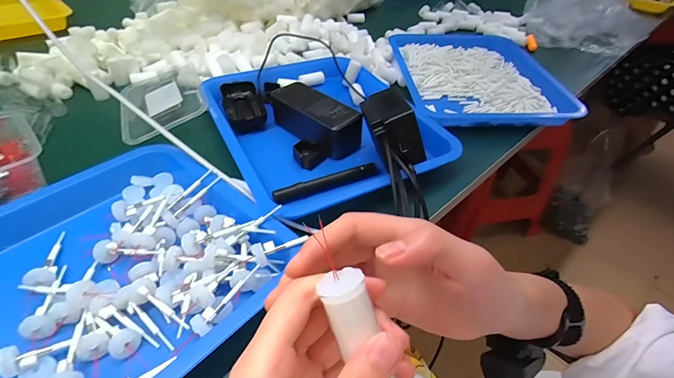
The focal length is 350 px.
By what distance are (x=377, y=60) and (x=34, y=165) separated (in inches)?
19.97

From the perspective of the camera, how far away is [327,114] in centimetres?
44.5

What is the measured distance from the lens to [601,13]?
70.2cm

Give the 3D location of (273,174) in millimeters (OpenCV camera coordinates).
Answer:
(-77, -18, 439)

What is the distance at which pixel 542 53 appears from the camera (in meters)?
0.823

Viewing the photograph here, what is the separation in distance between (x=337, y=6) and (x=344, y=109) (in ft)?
1.538

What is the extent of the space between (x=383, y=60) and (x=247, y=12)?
0.298m

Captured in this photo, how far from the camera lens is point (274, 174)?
0.438m

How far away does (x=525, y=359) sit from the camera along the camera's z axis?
26.6cm

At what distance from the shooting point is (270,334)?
0.480 ft

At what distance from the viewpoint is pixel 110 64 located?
1.901 feet

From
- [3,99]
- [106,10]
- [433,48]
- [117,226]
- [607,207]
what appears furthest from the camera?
[607,207]

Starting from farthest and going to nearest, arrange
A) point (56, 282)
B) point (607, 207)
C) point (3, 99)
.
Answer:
point (607, 207) > point (3, 99) > point (56, 282)

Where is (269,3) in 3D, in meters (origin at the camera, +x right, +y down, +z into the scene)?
(-0.130, -0.360, 0.700)

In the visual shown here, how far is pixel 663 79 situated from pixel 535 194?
29.49 inches

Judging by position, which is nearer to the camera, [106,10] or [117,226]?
[117,226]

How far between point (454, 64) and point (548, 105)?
18.0 centimetres

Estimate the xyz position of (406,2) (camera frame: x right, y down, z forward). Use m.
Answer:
(0.202, -0.540, 1.018)

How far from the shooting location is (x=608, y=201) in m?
1.365

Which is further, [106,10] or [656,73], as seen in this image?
[656,73]

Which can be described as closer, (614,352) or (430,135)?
(614,352)

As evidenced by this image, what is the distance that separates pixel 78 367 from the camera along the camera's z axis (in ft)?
0.848

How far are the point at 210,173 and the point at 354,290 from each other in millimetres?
285
